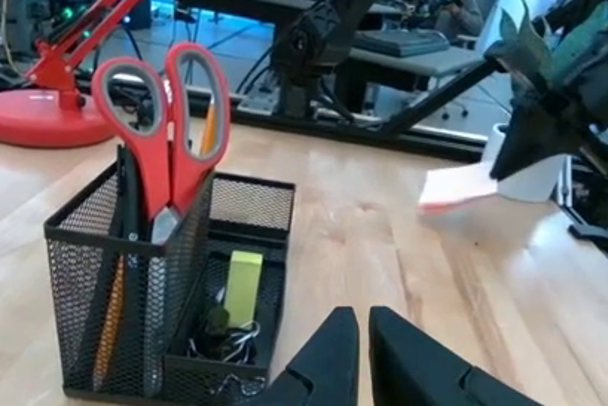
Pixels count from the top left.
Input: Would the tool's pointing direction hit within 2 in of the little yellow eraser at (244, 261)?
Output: Nope
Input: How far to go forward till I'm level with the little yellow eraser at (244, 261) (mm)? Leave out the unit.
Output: 191
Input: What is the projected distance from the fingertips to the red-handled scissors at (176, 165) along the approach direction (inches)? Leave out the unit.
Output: 6.3
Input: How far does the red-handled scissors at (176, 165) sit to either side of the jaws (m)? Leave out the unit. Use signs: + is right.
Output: -0.085
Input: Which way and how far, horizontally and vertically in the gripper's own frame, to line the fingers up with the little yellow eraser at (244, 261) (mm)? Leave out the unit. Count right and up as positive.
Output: [-55, -64]
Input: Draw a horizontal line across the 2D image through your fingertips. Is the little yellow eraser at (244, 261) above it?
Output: Yep
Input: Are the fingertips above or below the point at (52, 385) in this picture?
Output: Above
